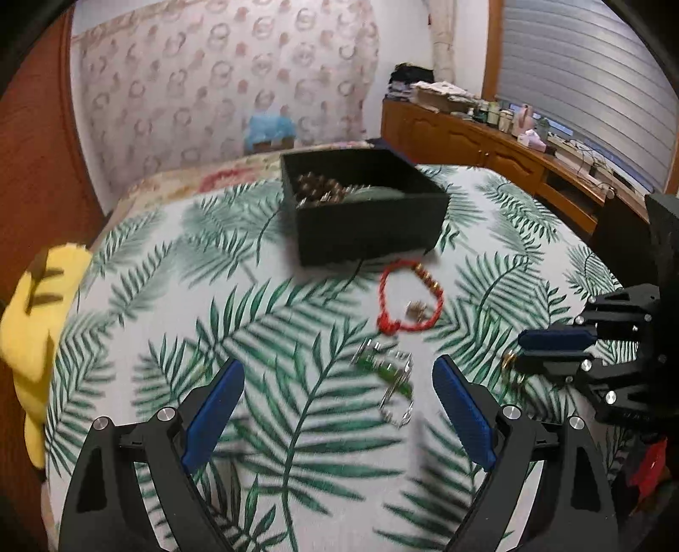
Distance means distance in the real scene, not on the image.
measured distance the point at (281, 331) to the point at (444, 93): 179 cm.
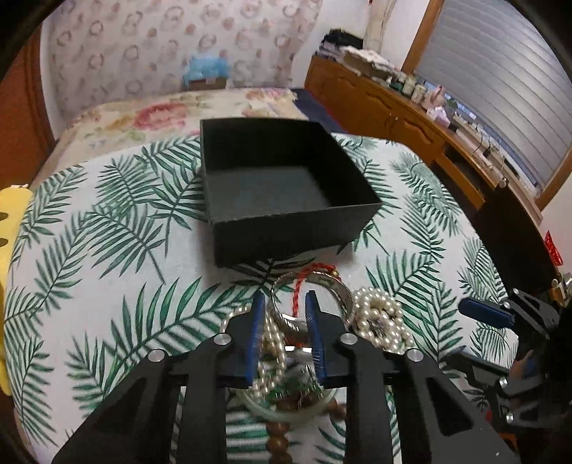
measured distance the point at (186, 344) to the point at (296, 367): 8 cm.
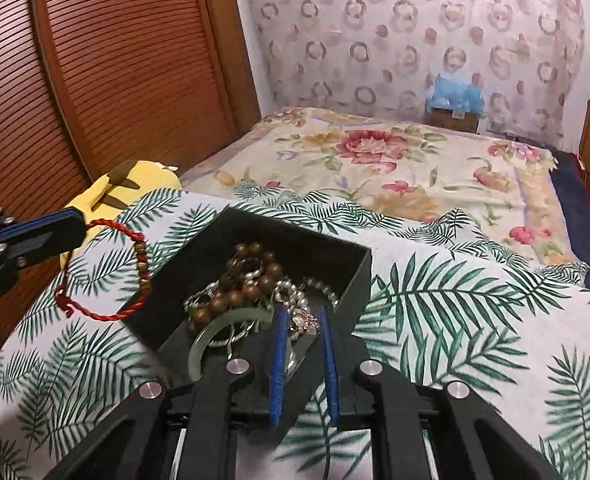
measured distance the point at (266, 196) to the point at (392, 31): 148 cm.
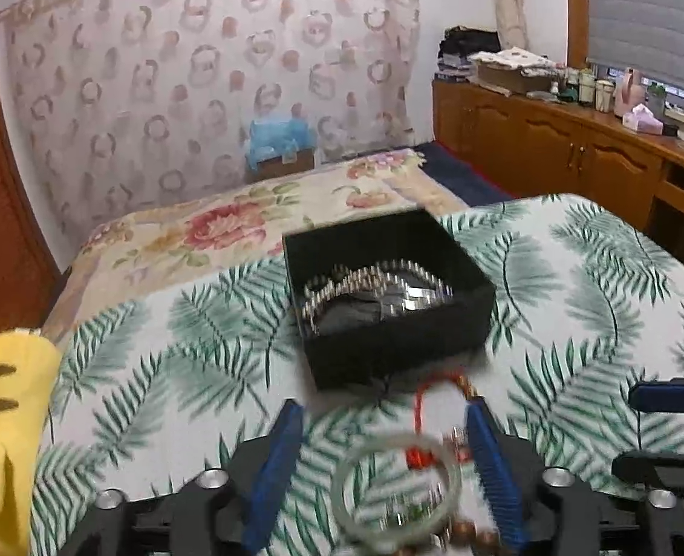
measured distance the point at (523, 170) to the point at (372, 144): 92 cm.
